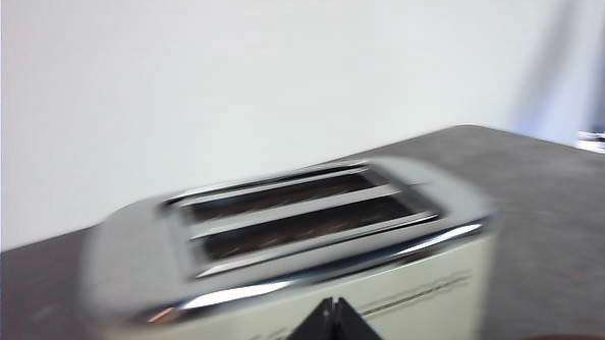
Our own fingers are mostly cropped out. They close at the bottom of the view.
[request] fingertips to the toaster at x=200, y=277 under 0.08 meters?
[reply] no
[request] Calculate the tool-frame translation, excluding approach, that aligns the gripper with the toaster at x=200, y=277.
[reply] left: 0.068 meters and down: 0.037 meters
